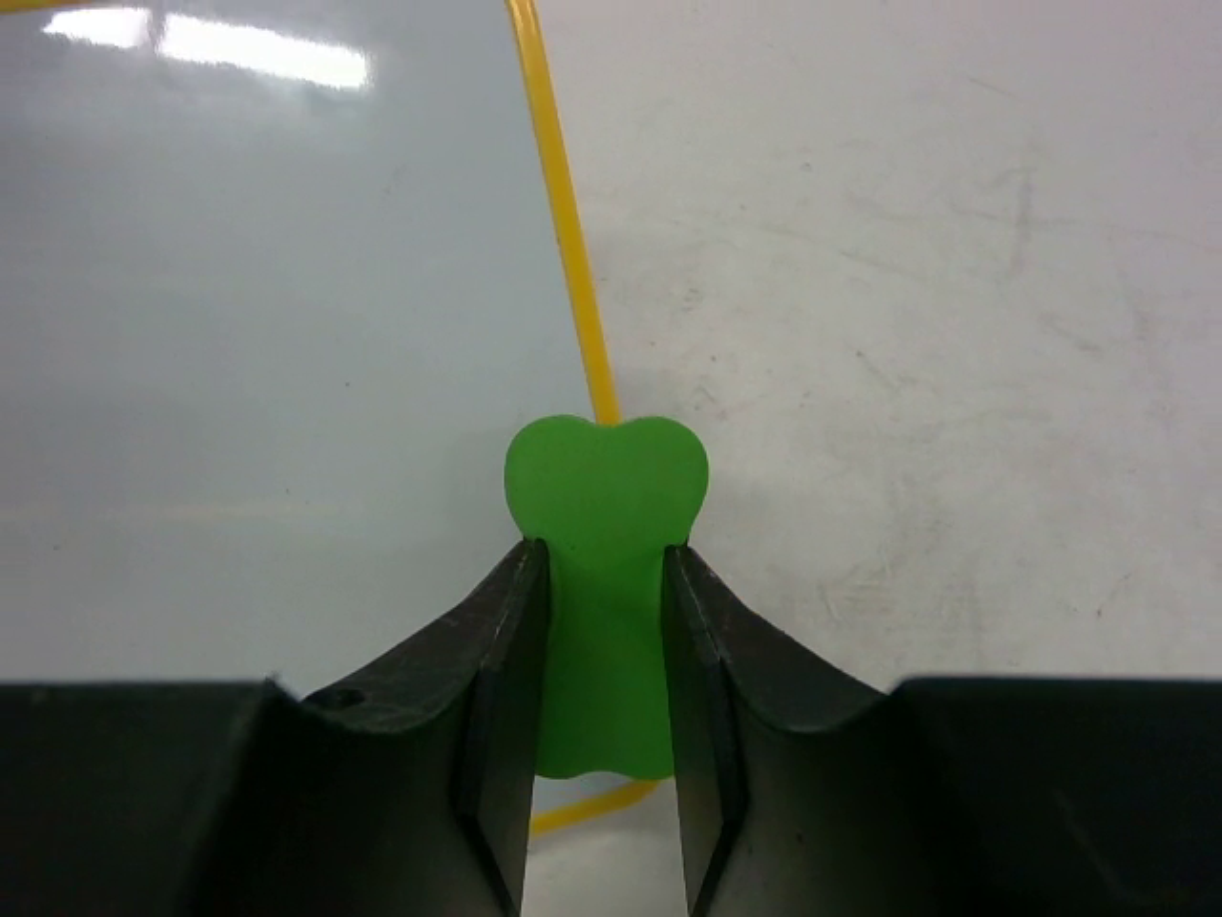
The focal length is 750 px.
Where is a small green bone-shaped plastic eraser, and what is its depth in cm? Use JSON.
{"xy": [613, 495], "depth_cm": 14.2}
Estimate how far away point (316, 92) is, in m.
0.160
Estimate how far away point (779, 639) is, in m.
0.094
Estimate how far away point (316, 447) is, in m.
0.170
